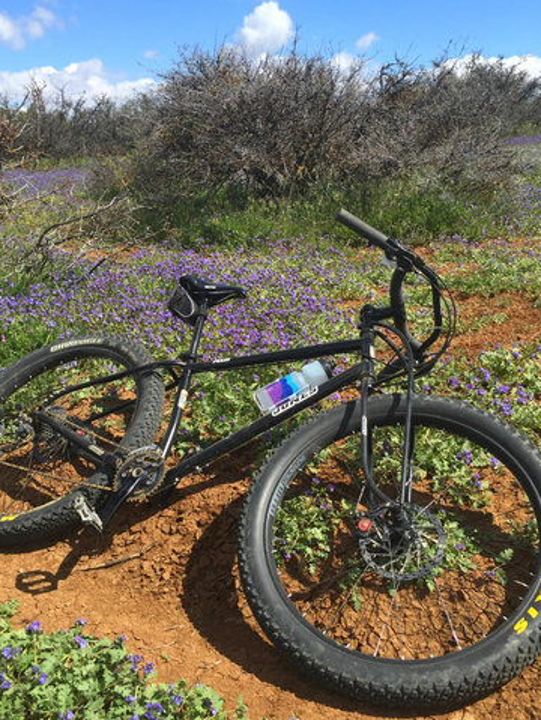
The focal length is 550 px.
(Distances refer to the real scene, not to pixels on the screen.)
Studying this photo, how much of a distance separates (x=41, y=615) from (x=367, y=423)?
80.9 inches

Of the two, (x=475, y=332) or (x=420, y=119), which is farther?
(x=420, y=119)

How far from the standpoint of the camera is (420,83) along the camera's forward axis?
14665mm

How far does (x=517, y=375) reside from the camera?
15.0ft

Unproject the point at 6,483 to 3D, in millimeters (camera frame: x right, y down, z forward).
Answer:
(-1929, 897, 4041)

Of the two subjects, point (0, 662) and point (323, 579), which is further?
point (323, 579)

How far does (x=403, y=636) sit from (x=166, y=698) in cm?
117

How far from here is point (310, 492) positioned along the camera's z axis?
3.48 meters

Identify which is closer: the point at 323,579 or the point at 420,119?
the point at 323,579

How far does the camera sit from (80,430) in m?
3.66

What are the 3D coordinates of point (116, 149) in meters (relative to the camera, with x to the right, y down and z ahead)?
(-6.23, -8.52, 21.82)

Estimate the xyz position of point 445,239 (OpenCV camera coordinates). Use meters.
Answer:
(2.92, -2.01, 9.12)

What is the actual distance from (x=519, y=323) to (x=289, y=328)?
96.3 inches

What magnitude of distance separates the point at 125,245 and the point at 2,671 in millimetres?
7769

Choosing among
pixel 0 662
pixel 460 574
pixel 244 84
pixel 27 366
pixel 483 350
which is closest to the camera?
pixel 0 662

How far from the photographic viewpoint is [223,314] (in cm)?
575

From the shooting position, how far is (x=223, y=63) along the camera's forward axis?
13003mm

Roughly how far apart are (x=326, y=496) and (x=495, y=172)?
9965mm

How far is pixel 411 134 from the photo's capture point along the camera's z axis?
38.6ft

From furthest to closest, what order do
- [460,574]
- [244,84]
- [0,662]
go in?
[244,84] > [460,574] > [0,662]

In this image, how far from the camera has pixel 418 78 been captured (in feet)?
46.6

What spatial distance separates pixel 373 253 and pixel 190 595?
6.46m

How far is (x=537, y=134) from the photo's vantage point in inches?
1373
